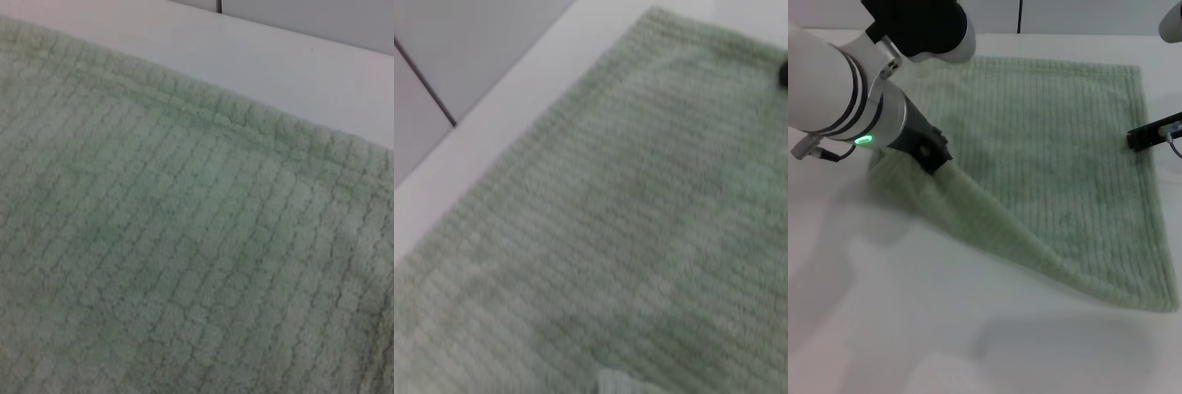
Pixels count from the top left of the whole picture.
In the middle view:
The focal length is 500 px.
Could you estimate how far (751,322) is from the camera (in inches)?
10.97

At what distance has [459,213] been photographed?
354 millimetres

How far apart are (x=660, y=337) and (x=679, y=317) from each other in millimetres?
15

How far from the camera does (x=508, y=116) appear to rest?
40.9cm

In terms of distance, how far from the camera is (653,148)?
0.350m

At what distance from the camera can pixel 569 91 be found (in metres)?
0.391

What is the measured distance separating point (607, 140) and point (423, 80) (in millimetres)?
146

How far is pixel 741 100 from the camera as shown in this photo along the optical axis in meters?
0.354

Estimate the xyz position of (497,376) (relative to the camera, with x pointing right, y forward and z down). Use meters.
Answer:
(-0.055, 0.291, 0.105)

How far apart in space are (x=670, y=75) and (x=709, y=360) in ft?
0.683

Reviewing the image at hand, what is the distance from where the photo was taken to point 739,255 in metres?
0.298

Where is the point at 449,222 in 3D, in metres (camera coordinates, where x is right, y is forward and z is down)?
(-0.101, 0.352, 0.018)

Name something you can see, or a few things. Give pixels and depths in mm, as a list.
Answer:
- flat towel [652, 230]: 317 mm

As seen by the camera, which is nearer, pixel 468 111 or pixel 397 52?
pixel 397 52

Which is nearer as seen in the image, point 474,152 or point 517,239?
point 517,239

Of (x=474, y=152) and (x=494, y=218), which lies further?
(x=474, y=152)

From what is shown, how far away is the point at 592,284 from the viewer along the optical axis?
0.307 m

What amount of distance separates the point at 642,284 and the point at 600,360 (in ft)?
0.165
